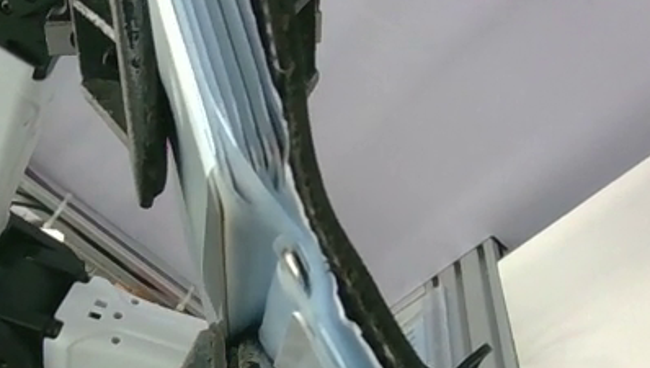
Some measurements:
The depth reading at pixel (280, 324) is 12 cm.
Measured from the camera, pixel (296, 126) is 12 cm away.
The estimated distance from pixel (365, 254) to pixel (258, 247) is 66 cm.
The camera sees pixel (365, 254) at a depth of 77 cm.
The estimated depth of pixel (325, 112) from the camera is 69 cm.
